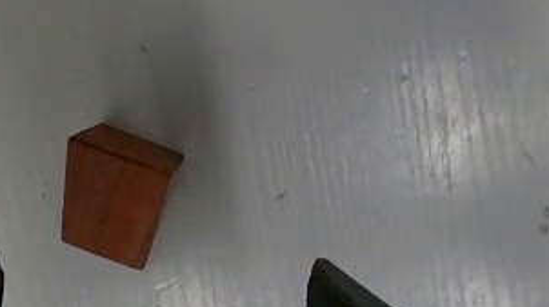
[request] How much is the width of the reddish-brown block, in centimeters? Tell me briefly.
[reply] That'd be about 2.9 cm.
